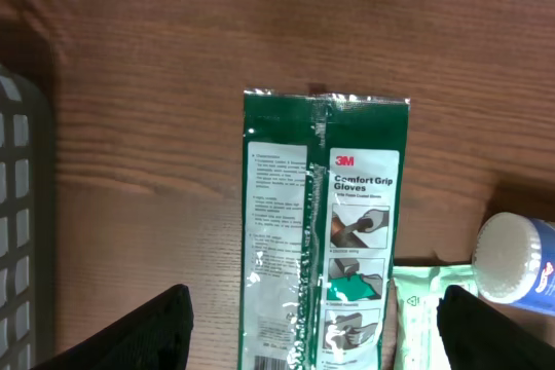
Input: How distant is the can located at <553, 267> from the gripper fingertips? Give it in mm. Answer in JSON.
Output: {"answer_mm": 232}
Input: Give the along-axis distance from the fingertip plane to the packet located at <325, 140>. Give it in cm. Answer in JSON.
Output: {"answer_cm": 19.9}
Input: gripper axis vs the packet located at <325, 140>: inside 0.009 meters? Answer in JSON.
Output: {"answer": false}
